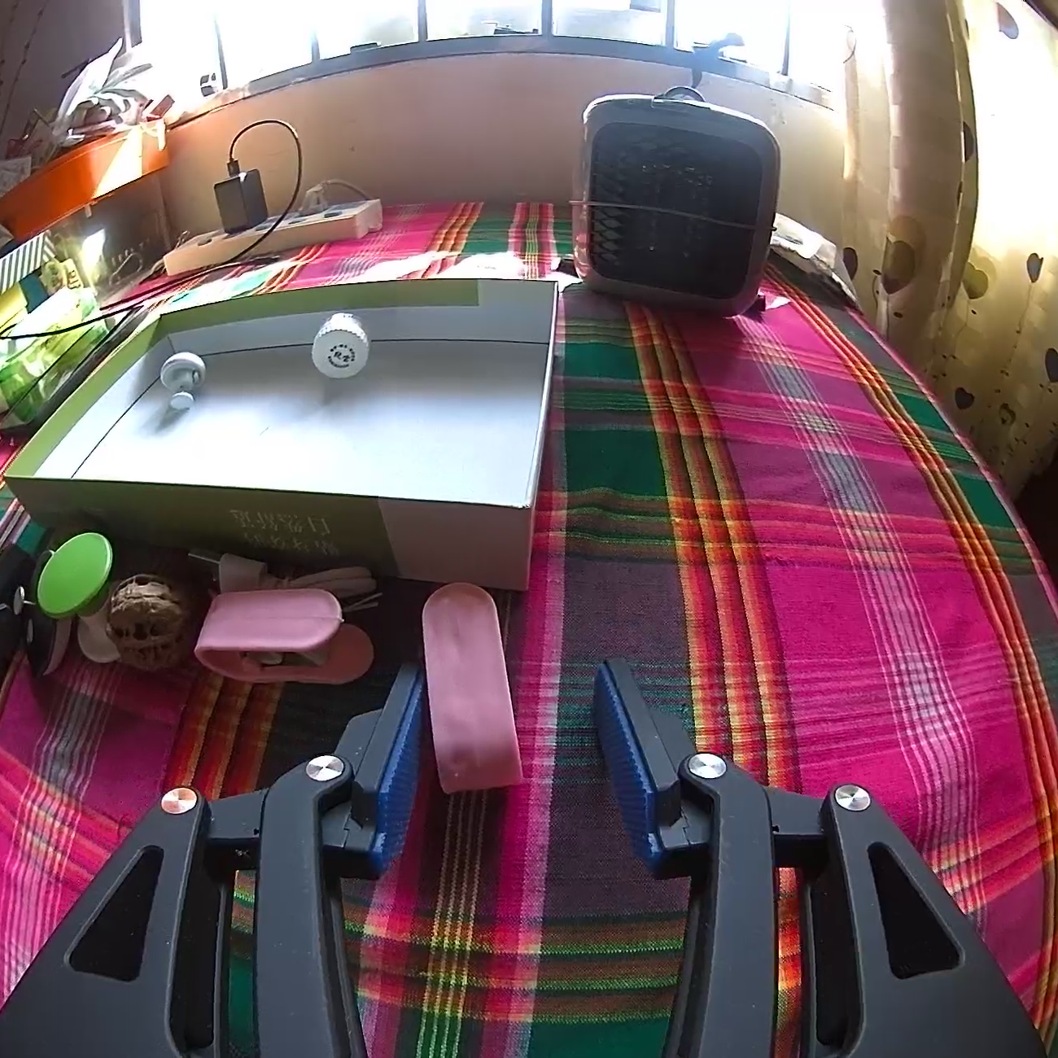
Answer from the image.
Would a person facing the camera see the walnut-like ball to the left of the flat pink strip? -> No
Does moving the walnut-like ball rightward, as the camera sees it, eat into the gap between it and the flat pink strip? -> Yes
